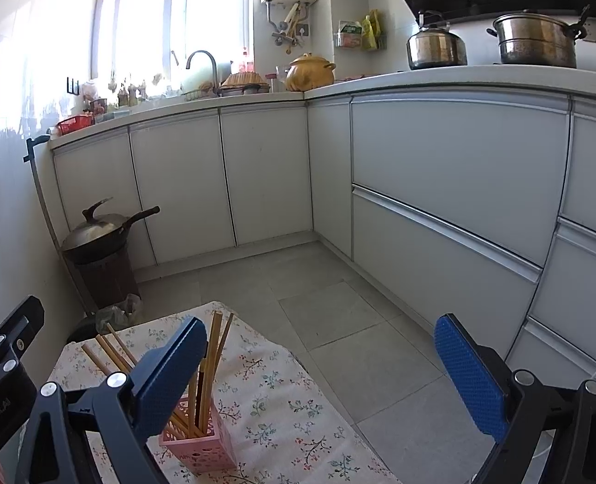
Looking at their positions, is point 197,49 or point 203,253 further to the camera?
point 197,49

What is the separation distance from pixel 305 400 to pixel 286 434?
70 mm

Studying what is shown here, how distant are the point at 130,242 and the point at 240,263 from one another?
1.834 ft

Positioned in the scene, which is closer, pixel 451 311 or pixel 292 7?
pixel 451 311

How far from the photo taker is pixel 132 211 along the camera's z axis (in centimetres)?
111.2

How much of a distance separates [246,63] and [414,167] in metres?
1.401

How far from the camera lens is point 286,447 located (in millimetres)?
327

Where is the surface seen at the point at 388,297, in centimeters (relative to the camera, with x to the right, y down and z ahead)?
(34.1, 21.2, 102.7)

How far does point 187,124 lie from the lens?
3.514 feet

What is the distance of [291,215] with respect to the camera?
1.421 meters

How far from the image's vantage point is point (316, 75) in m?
1.109

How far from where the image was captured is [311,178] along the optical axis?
1371 mm

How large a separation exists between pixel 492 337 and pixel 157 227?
131.6cm

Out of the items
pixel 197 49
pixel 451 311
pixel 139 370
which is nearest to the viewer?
pixel 139 370

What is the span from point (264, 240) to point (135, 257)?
0.656 metres

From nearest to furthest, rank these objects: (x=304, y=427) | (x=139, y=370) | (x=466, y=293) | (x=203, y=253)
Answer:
(x=139, y=370), (x=304, y=427), (x=466, y=293), (x=203, y=253)

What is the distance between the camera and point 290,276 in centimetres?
126.4

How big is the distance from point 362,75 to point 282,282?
1203mm

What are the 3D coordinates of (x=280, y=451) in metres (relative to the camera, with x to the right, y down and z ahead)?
(-0.032, 0.294, 0.322)

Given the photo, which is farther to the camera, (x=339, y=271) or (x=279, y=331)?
(x=339, y=271)

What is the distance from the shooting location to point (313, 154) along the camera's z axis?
4.200 ft

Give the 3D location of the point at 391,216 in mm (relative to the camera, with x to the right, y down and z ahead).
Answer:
(289, -80, 850)

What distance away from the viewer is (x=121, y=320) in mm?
788
